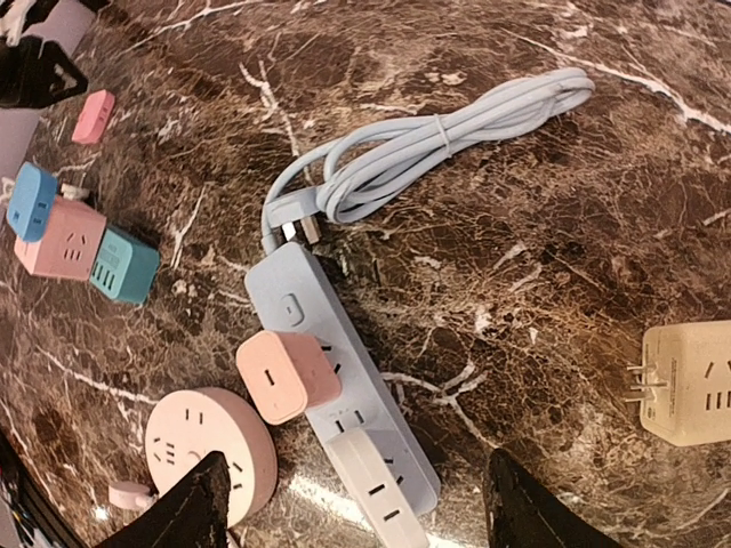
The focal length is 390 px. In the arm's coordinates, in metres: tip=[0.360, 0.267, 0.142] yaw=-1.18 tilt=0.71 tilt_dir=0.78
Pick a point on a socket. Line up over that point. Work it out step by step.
Socket: at (356, 459)
Going straight down, the gripper lands at: (427, 406)
Gap right in the picture ≈ -0.016 m
Gap up in the picture ≈ -0.011 m
Picture right, in the arm's axes = (cos(yaw), sin(yaw)) = (cos(-1.18), sin(-1.18)) = (0.381, -0.925)
Picture up, in the arm's axes = (-sin(yaw), cos(yaw)) = (0.925, 0.381)
Move = gap right × picture right + gap up × picture up = -0.016 × (0.381, -0.925) + (-0.011) × (0.925, 0.381) = (-0.016, 0.011) m
Target = tip + move = (0.360, 0.267) + (-0.016, 0.011) = (0.344, 0.278) m
Length of the move = √((-0.016)² + 0.011²) = 0.019 m
Already lined up (within 0.02 m)? 0.019 < 0.02, so yes
